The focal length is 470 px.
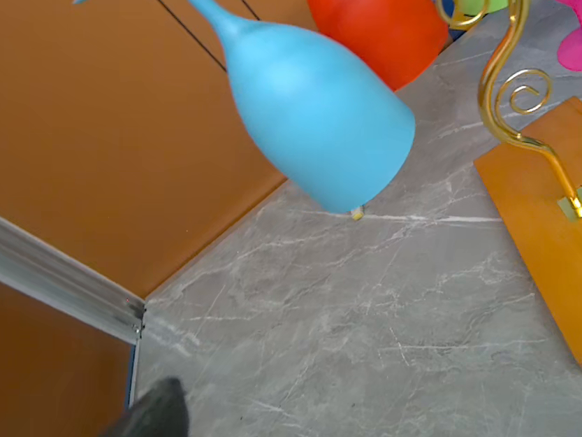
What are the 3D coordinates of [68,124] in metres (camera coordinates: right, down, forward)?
(-0.257, -0.114, 0.650)

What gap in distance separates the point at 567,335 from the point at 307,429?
24.4 centimetres

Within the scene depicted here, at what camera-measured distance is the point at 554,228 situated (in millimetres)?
351

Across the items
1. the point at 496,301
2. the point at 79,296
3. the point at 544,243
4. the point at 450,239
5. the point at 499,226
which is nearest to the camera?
the point at 544,243

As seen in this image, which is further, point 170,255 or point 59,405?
point 170,255

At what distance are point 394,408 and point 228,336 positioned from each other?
25.0cm

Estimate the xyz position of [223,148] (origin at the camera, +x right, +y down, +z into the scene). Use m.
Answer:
(-0.087, -0.096, 0.698)

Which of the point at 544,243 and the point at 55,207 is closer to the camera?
the point at 544,243

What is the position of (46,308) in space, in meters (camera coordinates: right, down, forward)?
(-0.295, 0.097, 0.734)

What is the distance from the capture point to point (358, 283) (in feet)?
1.654

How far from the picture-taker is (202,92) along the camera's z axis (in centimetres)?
64.7

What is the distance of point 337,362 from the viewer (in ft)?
1.549

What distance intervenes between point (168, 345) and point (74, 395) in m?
0.111

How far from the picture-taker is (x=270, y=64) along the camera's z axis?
9.49 inches

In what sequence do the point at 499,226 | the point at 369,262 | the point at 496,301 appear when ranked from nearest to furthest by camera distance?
the point at 496,301
the point at 499,226
the point at 369,262

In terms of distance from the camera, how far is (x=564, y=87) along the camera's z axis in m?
0.439

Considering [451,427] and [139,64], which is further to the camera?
[139,64]

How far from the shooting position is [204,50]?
2.022 feet

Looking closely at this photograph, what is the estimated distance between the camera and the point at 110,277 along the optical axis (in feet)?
2.601

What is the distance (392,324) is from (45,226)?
1.627 ft

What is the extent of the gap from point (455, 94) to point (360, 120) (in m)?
0.357

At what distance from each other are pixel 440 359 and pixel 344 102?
24.3 cm

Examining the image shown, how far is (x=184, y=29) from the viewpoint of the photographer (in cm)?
59.9
